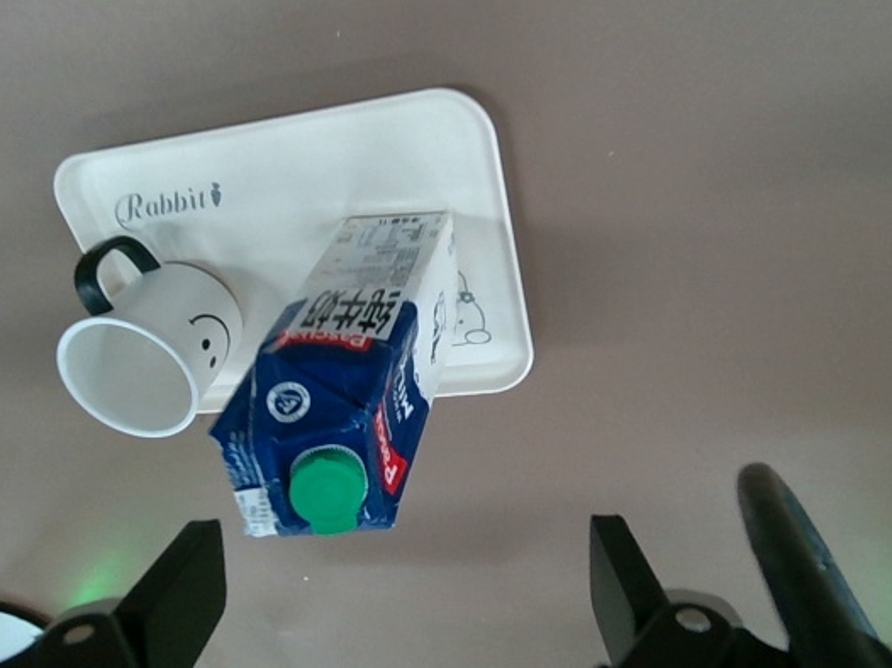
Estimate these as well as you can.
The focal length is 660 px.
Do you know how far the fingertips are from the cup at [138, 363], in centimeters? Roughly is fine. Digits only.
36
